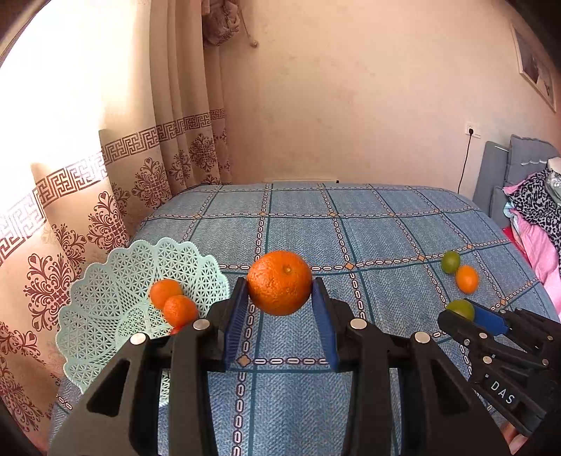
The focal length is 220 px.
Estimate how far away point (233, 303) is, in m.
0.10
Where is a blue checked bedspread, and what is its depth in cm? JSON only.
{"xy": [374, 242], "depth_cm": 31.8}
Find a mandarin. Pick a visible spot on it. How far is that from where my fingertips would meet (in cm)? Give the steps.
Where the fingertips would meet: pixel (277, 286), depth ≈ 13.1 cm
Mandarin: pixel (279, 279), depth ≈ 11.6 cm
Forward = object depth − fingertip depth = 11.6 − 13.1 = -1.5 cm
Right of the fingertips ≈ 0.1 cm
Down from the fingertips ≈ -0.8 cm
Total distance = √(forward² + right² + down²) = √((-1.5)² + 0.1² + (-0.8)²) = 1.7 cm
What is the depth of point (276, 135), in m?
1.01
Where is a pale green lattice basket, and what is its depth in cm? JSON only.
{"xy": [109, 306], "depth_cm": 20.4}
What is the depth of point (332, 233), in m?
0.34
